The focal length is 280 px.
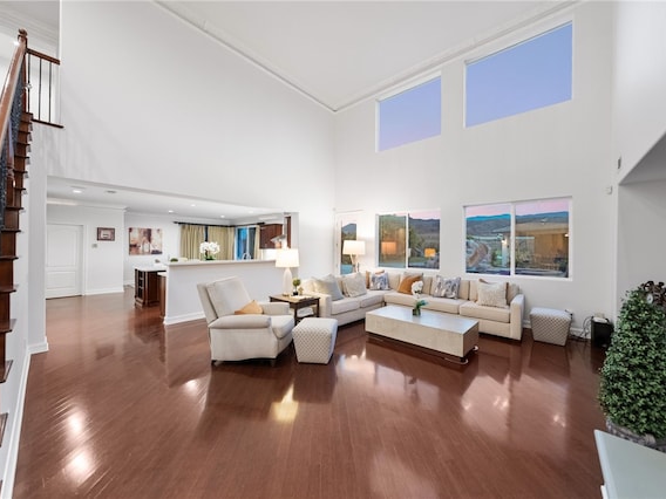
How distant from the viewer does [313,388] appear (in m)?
2.69

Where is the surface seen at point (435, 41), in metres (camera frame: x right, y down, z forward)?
(1.93, -3.86, 5.08)

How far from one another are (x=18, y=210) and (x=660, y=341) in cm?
436

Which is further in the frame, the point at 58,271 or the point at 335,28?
the point at 58,271

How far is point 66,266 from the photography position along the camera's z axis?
722cm

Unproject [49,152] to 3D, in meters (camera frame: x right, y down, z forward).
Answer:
(-3.58, -1.23, 3.75)

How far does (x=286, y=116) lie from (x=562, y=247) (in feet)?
19.7

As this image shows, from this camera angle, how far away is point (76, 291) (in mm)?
7359

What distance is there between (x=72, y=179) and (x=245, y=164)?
2.61 meters

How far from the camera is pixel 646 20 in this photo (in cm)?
235

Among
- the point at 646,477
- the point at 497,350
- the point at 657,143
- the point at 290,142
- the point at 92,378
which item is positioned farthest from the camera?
the point at 290,142

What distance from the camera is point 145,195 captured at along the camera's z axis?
5.23 metres

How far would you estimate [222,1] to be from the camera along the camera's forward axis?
14.8ft

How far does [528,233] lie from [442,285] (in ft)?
5.51

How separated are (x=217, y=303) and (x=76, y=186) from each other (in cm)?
319

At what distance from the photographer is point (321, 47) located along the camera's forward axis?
5365 millimetres

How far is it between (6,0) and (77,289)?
5.77 m

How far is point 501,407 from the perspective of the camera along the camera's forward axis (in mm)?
2315

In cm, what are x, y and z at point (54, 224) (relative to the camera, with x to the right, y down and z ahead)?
(-667, -60, 709)

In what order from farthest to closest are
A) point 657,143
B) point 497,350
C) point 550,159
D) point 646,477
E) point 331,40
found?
point 331,40 > point 550,159 > point 497,350 > point 657,143 > point 646,477

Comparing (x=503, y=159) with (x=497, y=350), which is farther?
(x=503, y=159)

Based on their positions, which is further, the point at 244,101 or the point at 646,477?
the point at 244,101

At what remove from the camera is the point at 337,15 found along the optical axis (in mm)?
4591
